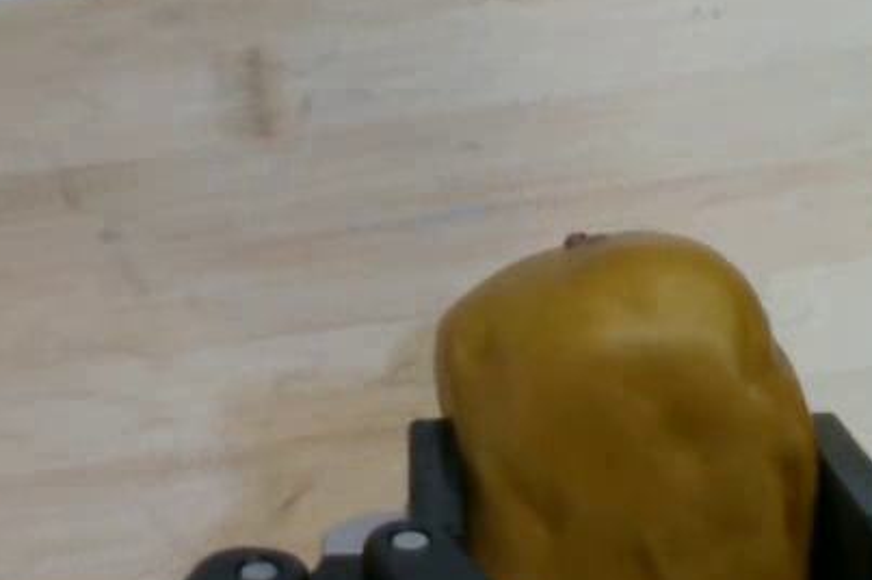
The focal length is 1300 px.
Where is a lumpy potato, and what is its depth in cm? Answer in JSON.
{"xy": [630, 446], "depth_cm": 16.0}
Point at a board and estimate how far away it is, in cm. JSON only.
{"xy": [228, 304], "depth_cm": 31.5}
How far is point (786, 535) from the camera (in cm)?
16.1
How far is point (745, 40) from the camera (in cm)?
31.2
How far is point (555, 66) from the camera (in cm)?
31.5
